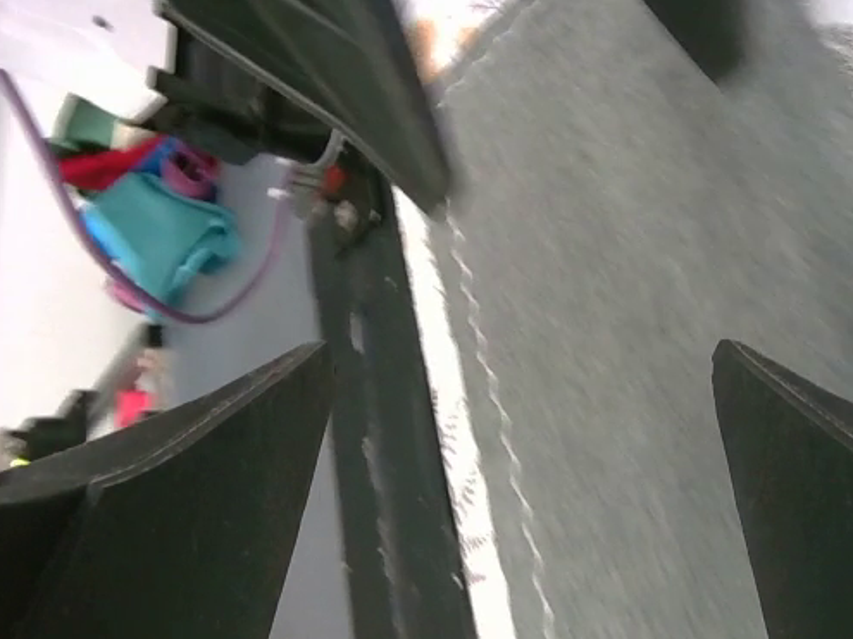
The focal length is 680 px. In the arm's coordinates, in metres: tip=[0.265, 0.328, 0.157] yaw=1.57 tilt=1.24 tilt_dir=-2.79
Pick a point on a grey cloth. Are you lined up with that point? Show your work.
Grey cloth: at (648, 214)
Spot straight below the gripper: (805, 381)
Offset right in the image ≈ -0.063 m
Offset up in the image ≈ 0.077 m
Image right, in the arm's axes = (cos(yaw), sin(yaw)) = (cos(1.57), sin(1.57)) = (0.001, 1.000)
Image up, in the arm's axes = (-sin(yaw), cos(yaw)) = (-1.000, 0.001)
Move = offset right × image right + offset up × image up = -0.063 × (0.001, 1.000) + 0.077 × (-1.000, 0.001) = (-0.077, -0.063) m
Goal = tip + move = (0.265, 0.328) + (-0.077, -0.063) = (0.188, 0.265) m
Distance to move = √((-0.077)² + (-0.063)²) = 0.099 m
Lined up (within 0.02 m)? 0.099 ≥ 0.02, so no
